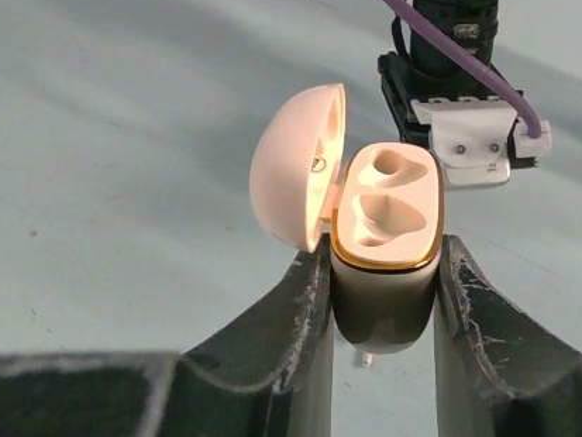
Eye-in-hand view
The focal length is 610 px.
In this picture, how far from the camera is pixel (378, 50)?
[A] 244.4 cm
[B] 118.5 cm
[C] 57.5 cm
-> C
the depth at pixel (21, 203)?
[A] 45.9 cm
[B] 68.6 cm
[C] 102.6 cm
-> A
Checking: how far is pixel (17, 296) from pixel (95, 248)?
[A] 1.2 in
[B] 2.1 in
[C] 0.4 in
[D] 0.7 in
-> B
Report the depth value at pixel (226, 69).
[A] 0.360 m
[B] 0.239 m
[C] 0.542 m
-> C
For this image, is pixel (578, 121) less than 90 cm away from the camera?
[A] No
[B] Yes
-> B
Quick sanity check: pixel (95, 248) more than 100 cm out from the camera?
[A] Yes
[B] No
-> B
